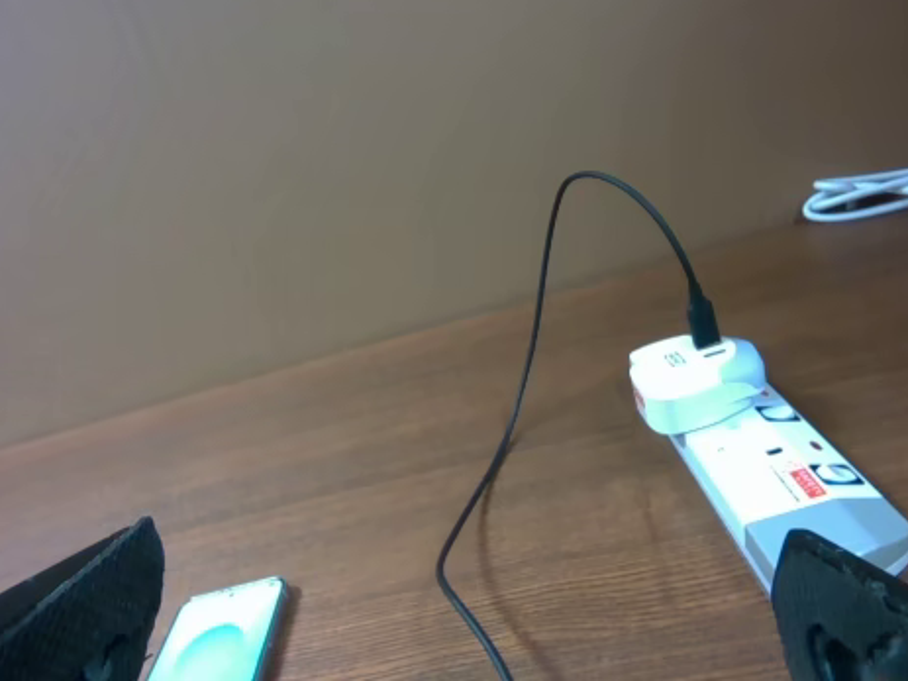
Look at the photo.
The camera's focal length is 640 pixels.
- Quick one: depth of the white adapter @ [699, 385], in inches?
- about 13.2 inches
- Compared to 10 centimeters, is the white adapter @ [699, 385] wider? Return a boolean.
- false
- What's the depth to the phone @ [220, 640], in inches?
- about 13.4 inches
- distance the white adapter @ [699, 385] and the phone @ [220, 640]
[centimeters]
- about 29.0 centimeters
